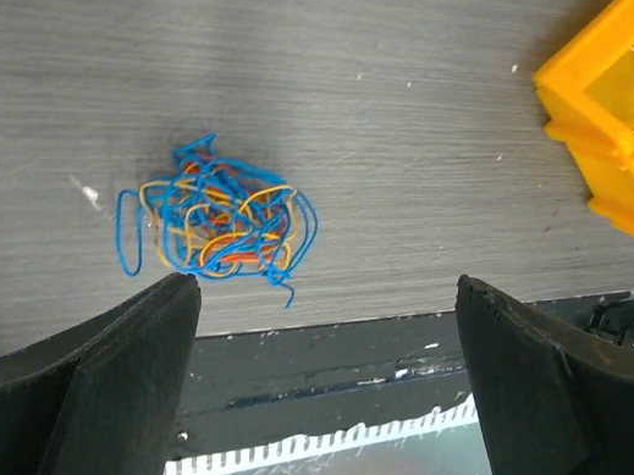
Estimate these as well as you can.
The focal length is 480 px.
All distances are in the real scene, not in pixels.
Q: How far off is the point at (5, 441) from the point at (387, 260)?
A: 297 millimeters
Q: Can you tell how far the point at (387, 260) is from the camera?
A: 347 millimeters
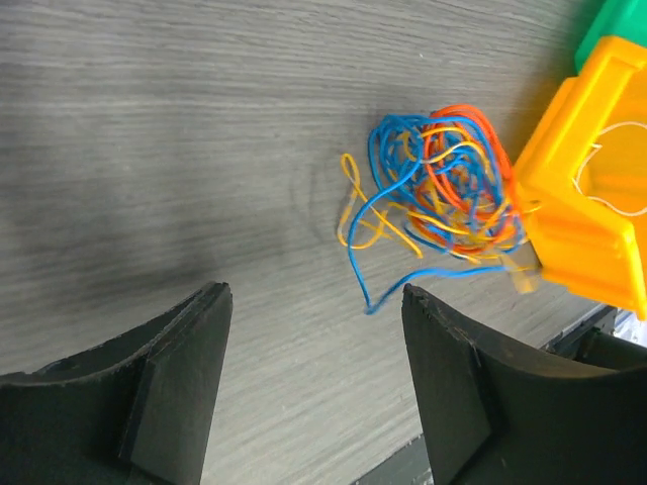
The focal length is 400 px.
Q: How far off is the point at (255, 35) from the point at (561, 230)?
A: 228 millimeters
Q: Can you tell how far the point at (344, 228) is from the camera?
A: 192 millimeters
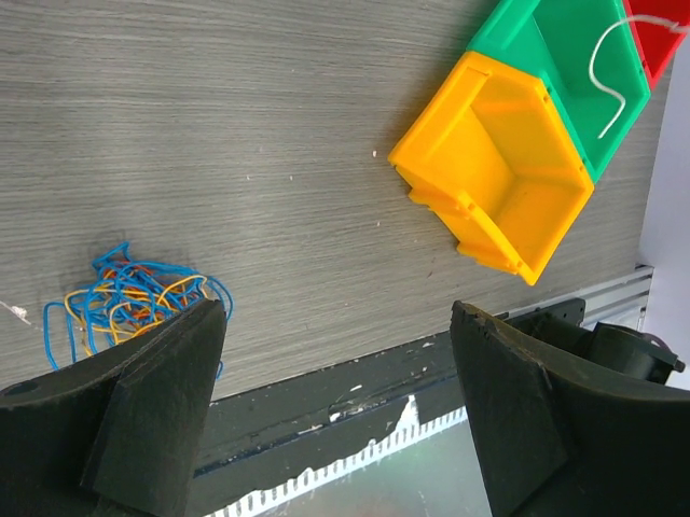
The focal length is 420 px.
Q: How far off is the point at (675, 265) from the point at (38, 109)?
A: 837 millimeters
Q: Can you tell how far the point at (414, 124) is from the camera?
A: 347 millimeters
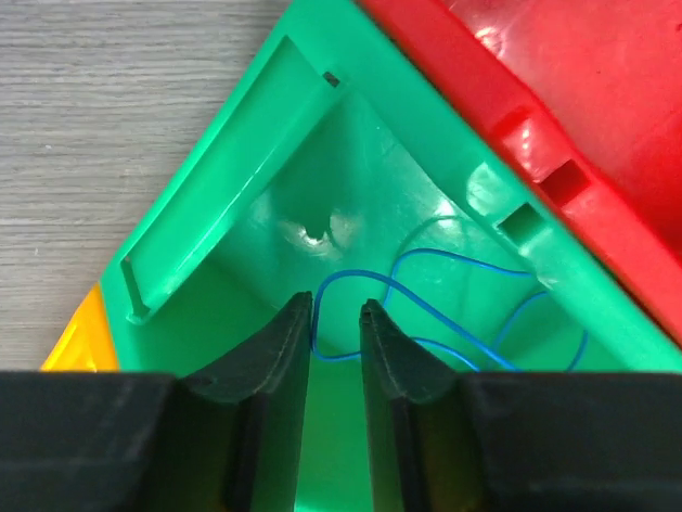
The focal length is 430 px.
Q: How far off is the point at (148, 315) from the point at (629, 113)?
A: 172 millimeters
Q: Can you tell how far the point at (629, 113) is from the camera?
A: 142 millimeters
